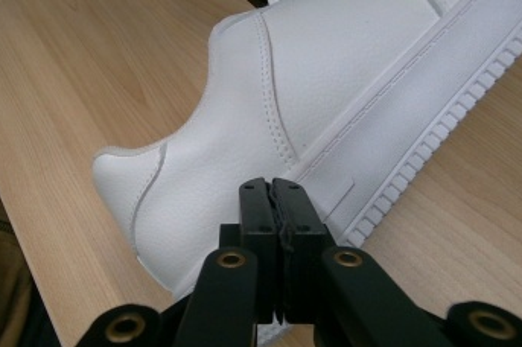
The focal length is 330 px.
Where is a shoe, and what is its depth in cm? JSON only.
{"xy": [349, 79], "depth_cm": 12.0}
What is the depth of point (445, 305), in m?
0.17
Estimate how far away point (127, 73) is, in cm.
26.7
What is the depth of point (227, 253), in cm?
7.0
